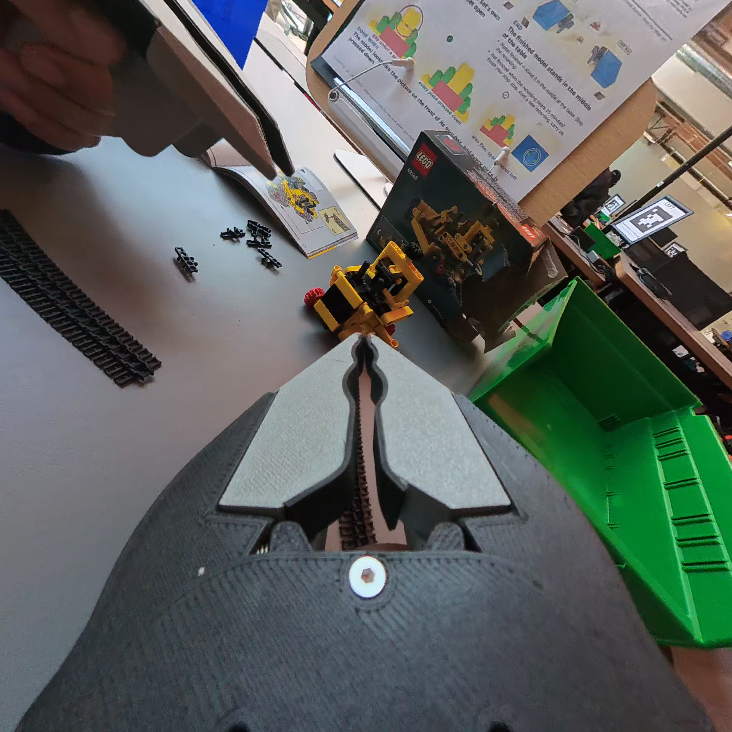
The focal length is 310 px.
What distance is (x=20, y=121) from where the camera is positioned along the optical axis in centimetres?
16.4

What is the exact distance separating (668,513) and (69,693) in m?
0.394

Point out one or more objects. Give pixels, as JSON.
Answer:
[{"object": "black track strip", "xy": [357, 494]}]

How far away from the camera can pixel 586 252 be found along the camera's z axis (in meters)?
1.564

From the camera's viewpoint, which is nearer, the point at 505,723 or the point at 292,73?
the point at 505,723

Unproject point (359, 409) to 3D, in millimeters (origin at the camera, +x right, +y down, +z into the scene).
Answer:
(-4, 30, 216)

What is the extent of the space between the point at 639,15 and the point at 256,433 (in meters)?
0.517

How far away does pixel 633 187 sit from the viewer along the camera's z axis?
4.302 metres

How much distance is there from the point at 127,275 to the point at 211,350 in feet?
0.211

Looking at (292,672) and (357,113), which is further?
(357,113)

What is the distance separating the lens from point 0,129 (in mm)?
171

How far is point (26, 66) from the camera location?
0.146 metres

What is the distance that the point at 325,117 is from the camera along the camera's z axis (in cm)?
52.6

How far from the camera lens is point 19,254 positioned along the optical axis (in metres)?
0.153

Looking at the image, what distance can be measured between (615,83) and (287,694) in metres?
0.495

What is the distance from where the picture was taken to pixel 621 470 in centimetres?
35.1

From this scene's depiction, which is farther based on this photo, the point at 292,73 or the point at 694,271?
the point at 694,271

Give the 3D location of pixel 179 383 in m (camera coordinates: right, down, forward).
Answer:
(-0.098, 0.009, 0.162)
